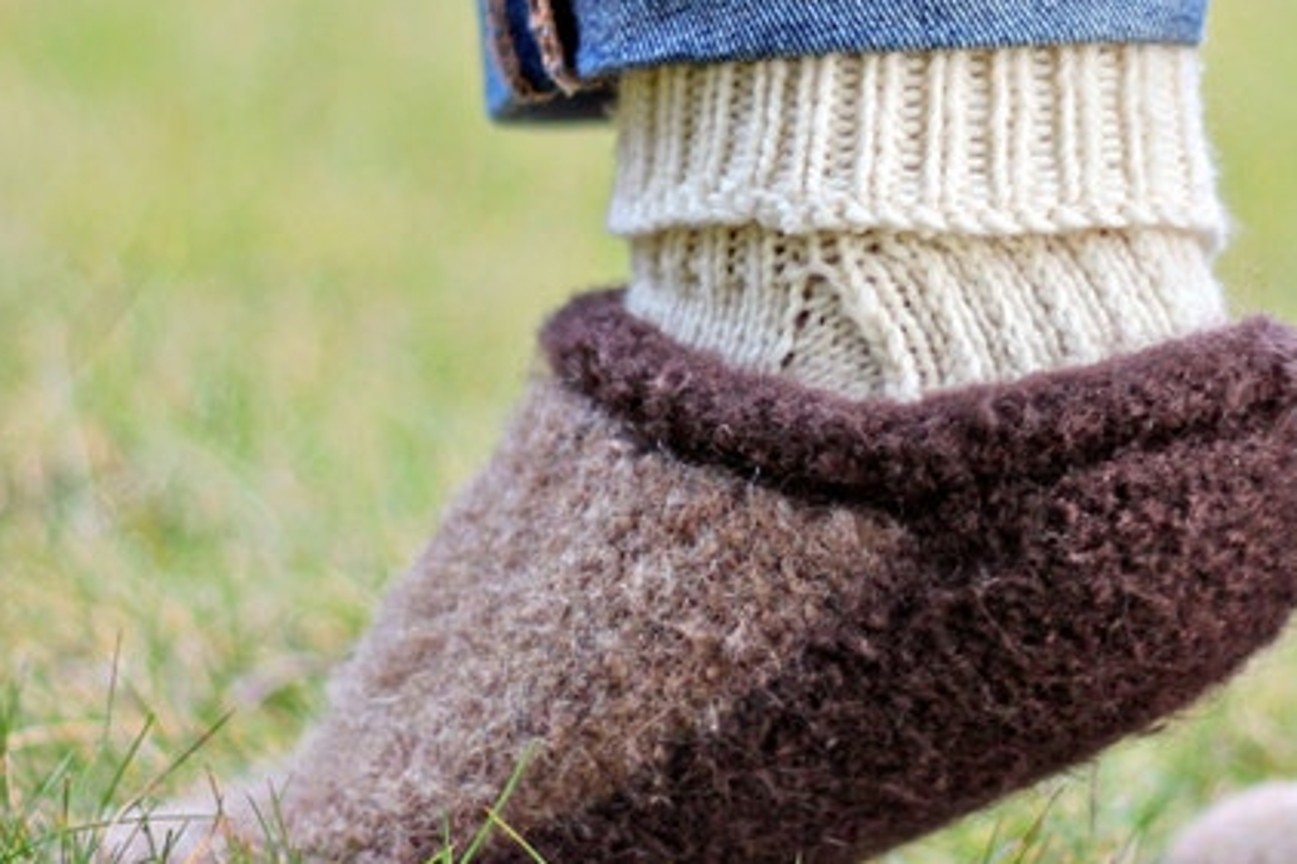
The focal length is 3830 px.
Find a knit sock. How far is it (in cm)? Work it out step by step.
Location: (917, 210)
Endpoints: (610, 216), (1218, 210)
Size in the image = sqrt((1218 - 610)^2 + (216 - 210)^2) = 608 px
True size ≈ 11.4 cm
Distance from the camera = focal length * true size / size in the image = 3830 * 11.4 / 608 = 71.8 cm
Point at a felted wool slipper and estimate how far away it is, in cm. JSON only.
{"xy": [782, 625], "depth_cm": 71.4}
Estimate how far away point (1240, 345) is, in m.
0.72
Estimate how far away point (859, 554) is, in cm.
71.1
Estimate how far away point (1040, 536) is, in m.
0.70
